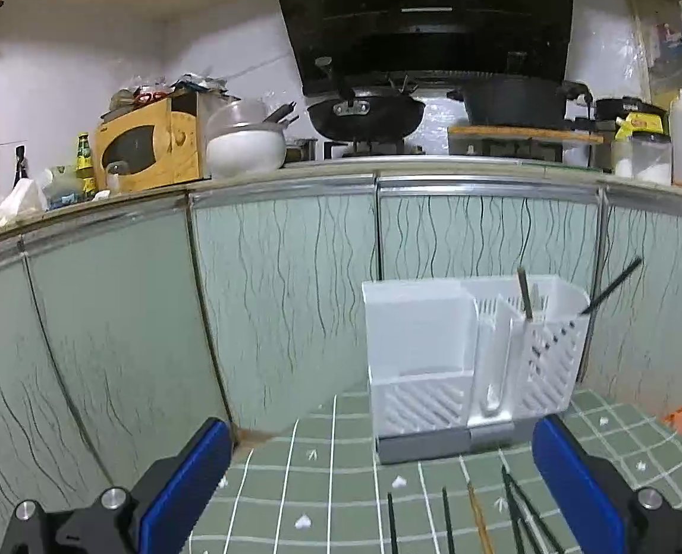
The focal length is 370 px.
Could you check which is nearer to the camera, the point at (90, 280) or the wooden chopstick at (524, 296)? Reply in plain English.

It's the wooden chopstick at (524, 296).

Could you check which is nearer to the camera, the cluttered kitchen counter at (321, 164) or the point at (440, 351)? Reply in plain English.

It's the point at (440, 351).

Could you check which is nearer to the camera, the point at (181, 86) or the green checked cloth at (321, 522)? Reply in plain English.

It's the green checked cloth at (321, 522).

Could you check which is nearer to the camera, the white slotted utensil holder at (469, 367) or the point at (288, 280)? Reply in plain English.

It's the white slotted utensil holder at (469, 367).

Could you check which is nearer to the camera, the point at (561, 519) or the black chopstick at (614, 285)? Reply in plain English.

It's the point at (561, 519).

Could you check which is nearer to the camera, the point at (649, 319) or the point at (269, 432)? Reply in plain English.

It's the point at (649, 319).

